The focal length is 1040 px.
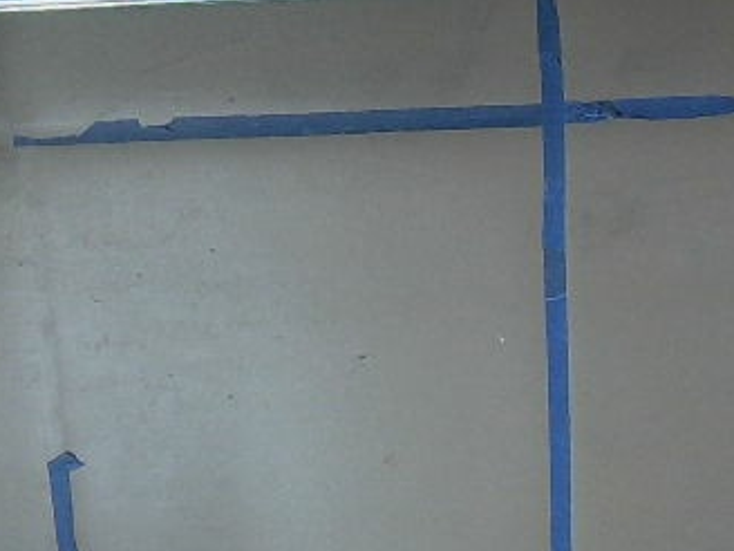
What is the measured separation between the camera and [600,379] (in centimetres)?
48.7

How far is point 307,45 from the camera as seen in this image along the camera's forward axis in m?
0.489

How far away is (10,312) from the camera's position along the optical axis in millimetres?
525

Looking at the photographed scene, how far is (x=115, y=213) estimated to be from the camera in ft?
1.678

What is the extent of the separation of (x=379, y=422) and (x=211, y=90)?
0.174 meters

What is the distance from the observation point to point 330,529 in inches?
20.26

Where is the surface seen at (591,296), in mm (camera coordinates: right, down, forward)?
(106, 10, 483)

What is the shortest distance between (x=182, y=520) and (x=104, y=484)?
4.2 cm

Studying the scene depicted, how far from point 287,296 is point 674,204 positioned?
7.41 inches

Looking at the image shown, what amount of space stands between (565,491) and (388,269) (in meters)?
0.139

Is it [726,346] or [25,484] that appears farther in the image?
[25,484]

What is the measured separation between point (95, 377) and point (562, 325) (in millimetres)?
229

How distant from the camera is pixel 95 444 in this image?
20.73 inches

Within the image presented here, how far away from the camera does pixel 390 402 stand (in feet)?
1.650

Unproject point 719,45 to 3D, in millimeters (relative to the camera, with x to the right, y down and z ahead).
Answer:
(159, -104, 462)

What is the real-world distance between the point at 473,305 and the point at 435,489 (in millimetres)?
93

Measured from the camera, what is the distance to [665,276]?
0.477 m

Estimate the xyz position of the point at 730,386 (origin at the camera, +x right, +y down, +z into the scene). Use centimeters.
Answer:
(17.4, 5.3, 47.8)

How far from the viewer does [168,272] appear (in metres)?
0.511
